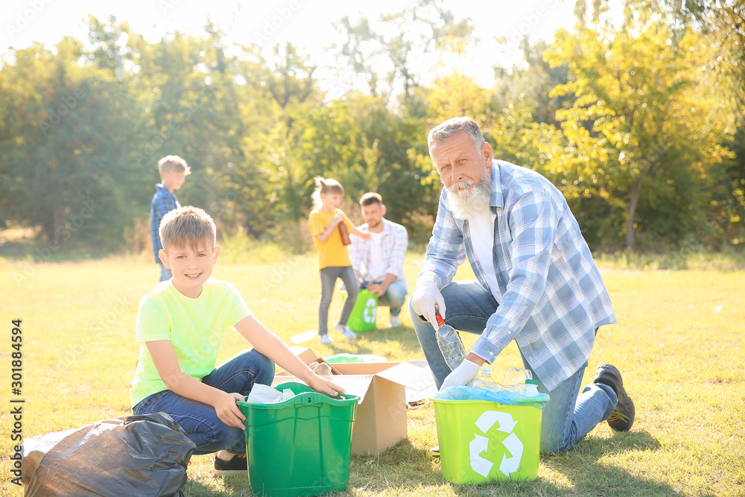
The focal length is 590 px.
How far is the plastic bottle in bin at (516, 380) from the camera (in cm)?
269.9
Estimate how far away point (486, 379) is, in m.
2.518
